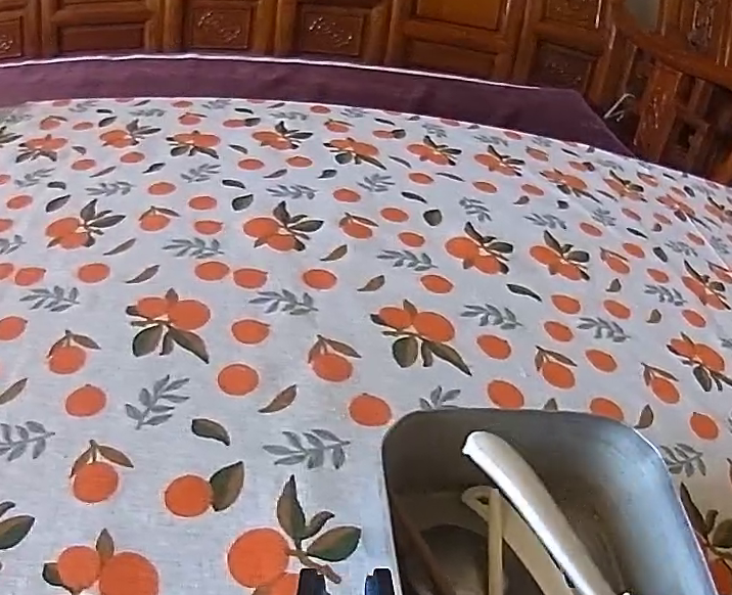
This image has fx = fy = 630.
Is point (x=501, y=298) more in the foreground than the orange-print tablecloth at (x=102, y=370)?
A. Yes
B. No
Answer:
B. No
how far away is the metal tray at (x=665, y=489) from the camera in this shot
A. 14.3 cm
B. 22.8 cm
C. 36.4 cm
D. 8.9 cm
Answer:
B. 22.8 cm
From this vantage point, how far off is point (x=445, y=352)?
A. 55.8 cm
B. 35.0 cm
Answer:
B. 35.0 cm
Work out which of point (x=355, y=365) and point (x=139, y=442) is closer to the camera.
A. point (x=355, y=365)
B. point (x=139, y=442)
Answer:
B. point (x=139, y=442)
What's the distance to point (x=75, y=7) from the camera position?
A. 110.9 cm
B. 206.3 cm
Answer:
A. 110.9 cm
